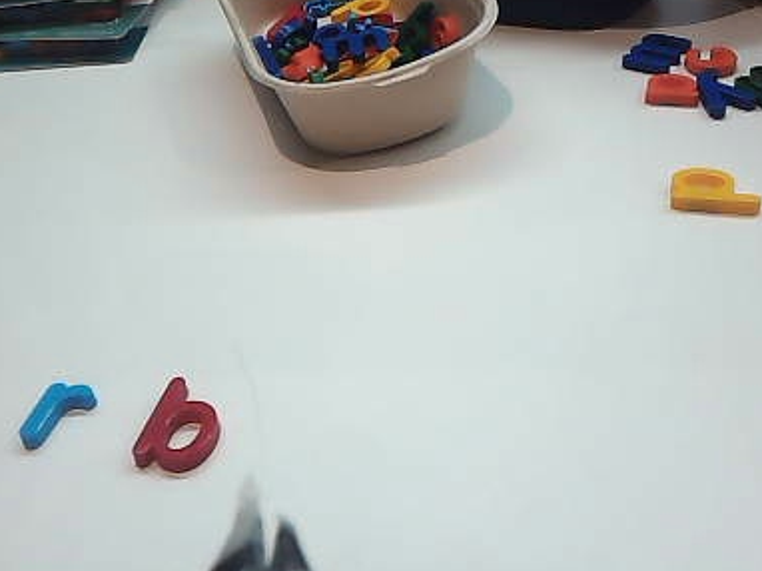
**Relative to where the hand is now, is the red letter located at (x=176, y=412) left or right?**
Left.

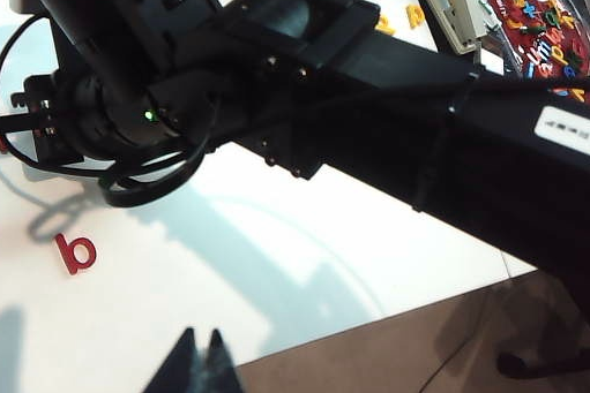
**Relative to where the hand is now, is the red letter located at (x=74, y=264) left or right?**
Left.

